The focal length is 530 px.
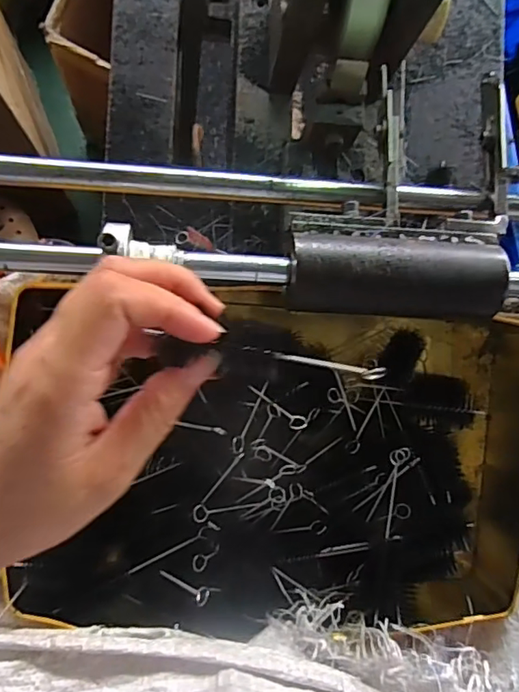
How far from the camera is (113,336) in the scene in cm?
16.5

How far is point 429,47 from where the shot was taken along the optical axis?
44.3 centimetres

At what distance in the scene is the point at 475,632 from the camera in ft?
1.260

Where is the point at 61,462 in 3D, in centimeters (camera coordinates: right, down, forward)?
(-6.2, 3.7, 16.5)

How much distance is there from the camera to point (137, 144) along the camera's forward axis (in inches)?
15.95

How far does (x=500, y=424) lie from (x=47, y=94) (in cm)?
101.4

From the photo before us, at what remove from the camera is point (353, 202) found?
0.309 m

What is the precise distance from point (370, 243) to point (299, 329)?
99mm

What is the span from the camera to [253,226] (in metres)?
0.394

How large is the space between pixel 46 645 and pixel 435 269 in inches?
11.75

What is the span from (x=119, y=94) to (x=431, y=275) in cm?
27.6

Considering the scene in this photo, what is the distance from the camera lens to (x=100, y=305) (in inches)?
6.30

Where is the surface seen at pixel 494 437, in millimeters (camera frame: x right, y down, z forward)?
(186, 72, 422)

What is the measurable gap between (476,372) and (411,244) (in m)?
0.166

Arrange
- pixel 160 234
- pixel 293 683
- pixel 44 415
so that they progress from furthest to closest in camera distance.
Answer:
pixel 160 234, pixel 293 683, pixel 44 415

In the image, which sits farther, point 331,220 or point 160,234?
point 160,234

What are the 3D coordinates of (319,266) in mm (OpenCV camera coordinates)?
(31, -41, 280)

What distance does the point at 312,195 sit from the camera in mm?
315

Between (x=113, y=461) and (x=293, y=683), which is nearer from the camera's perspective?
(x=113, y=461)

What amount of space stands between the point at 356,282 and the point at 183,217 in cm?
17.7

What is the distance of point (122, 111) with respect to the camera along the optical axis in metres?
0.406

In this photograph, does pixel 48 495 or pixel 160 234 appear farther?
pixel 160 234

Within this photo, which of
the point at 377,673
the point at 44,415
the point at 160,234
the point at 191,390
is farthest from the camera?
the point at 160,234
